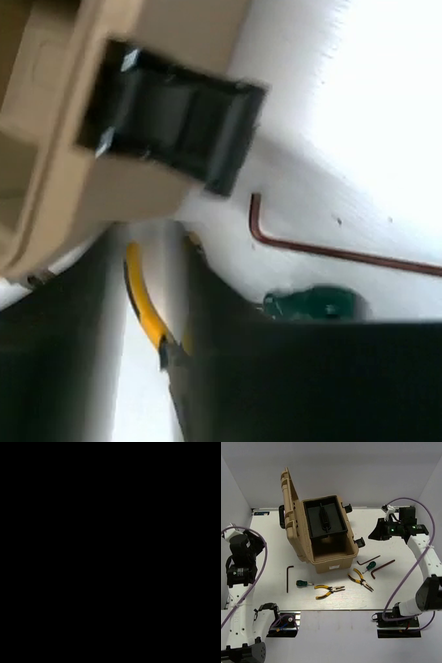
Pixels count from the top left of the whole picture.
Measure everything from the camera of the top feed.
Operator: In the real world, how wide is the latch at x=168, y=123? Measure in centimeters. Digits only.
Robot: 4.4
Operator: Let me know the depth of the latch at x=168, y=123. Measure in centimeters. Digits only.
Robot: 22.0
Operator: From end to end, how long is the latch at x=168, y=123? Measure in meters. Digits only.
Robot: 0.068
